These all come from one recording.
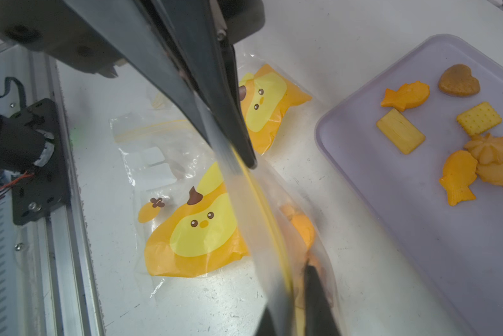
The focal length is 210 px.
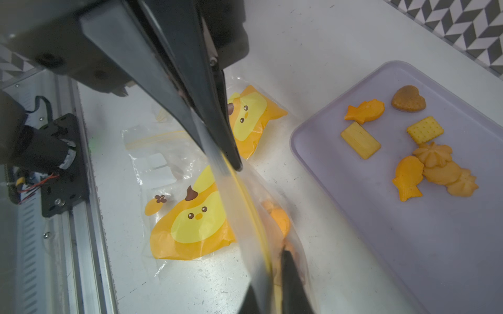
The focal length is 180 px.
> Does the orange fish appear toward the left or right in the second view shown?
right
